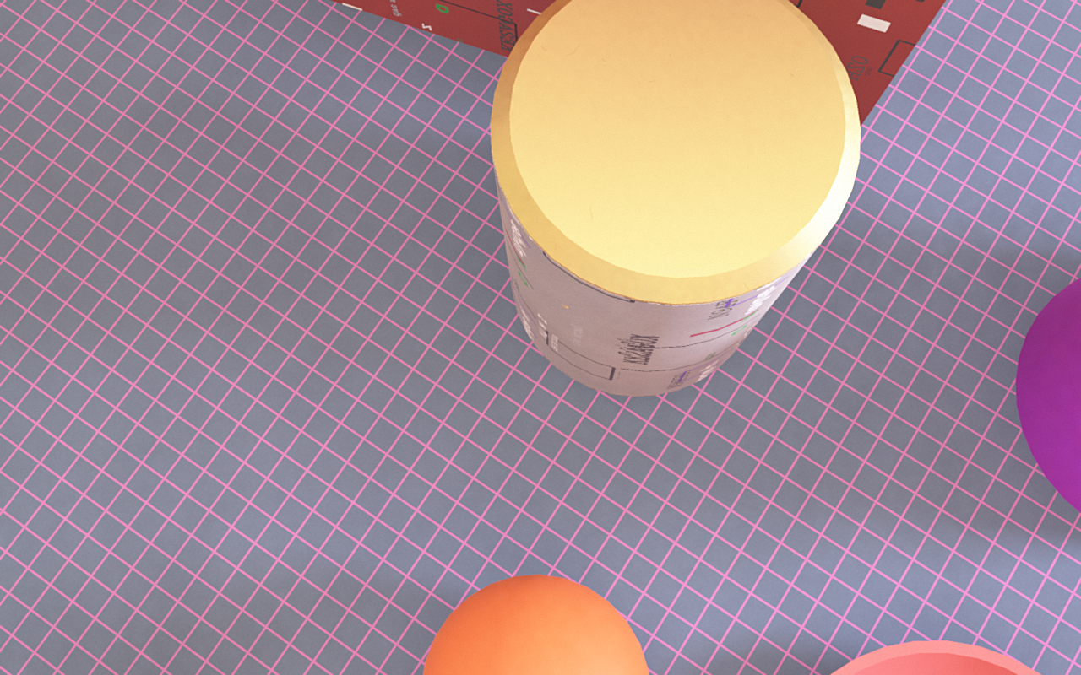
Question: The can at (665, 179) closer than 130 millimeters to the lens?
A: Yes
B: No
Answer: B

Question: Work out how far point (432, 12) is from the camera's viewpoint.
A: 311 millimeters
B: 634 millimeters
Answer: A

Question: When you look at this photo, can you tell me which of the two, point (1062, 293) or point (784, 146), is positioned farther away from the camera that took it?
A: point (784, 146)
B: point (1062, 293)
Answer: B

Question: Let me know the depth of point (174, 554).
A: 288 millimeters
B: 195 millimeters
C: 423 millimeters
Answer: A

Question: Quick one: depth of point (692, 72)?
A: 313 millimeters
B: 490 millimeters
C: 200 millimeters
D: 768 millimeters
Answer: C

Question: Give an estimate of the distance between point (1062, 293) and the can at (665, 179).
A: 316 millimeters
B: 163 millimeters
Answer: B

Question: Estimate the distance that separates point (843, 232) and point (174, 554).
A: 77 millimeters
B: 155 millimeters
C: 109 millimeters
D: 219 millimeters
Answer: D

